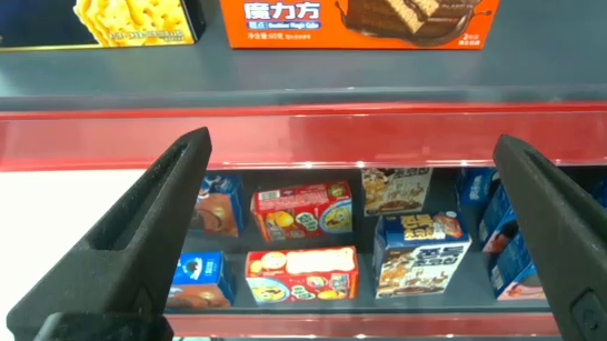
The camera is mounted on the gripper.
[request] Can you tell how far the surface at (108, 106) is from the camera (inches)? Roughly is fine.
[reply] 9 inches.
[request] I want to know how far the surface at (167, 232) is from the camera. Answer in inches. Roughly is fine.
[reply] 4 inches.
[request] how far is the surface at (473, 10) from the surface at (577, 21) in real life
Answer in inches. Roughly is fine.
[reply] 4 inches.
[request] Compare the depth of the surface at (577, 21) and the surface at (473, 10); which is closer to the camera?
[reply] The surface at (473, 10).
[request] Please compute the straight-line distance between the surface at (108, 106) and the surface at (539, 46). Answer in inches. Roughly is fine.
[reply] 11 inches.
